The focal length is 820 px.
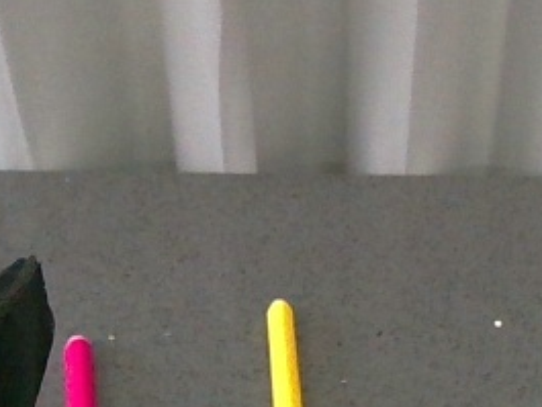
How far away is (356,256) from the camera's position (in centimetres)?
57.4

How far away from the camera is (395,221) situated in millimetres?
606

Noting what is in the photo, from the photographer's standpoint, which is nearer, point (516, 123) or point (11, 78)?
point (11, 78)

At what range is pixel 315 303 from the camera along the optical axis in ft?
1.759

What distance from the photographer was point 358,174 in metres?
0.681

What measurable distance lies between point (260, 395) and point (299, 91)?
27.6cm

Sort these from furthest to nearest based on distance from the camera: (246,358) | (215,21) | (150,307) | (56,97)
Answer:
1. (56,97)
2. (215,21)
3. (150,307)
4. (246,358)

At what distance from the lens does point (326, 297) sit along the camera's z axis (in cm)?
54.1

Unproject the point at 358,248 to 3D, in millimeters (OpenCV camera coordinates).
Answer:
(62, 31, 580)

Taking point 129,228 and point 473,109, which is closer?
point 129,228

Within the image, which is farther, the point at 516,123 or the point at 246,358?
the point at 516,123

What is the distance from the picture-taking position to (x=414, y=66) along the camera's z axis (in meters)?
0.592

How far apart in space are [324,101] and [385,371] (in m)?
0.258

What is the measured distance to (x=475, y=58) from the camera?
0.627 metres

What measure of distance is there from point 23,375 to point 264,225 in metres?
0.511

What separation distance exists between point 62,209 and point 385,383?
0.949 feet

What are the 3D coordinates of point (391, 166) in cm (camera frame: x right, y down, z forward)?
(9.8, -3.0, 65.9)

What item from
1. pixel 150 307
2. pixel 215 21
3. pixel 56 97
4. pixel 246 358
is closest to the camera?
pixel 246 358

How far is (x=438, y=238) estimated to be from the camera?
1.928 feet

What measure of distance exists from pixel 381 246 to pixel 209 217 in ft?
0.427

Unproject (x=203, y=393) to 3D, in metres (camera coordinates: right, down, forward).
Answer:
(-0.038, 0.106, 0.479)

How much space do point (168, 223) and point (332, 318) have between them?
0.511 feet

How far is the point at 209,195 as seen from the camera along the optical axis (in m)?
0.642
